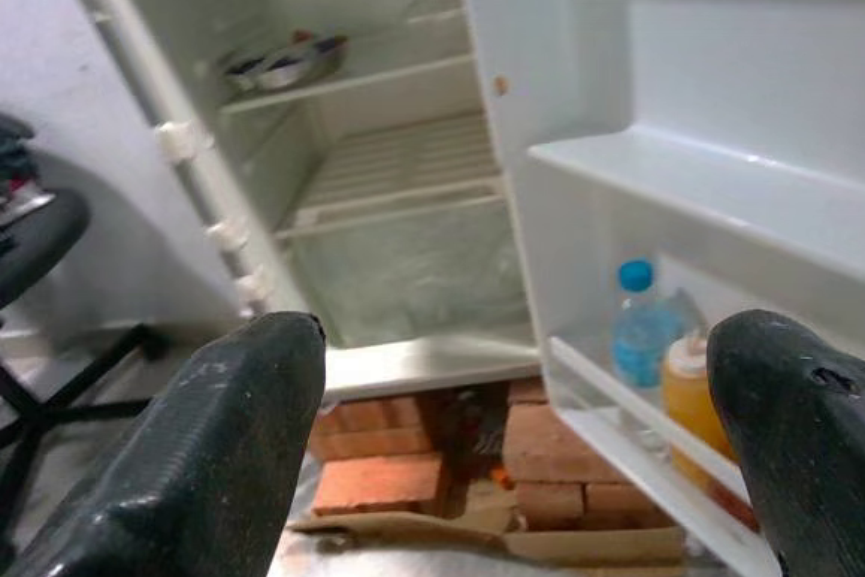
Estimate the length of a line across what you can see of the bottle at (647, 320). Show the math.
Actual span ≈ 10.2 cm
Edges: (641, 387), (652, 279)
Apparent span = √((652 - 641)² + (387 - 279)²) = 109 px
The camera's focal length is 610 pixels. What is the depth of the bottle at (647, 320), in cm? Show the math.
Depth = focal length × actual span / apparent span = 610 × 10.2 / 109 = 57.1 cm
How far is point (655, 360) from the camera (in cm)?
54.7
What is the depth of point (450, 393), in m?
0.999
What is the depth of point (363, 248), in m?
0.857
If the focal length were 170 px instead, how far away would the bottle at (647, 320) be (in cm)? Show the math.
Depth = focal length × actual span / apparent span = 170 × 10.2 / 109 = 15.9 cm
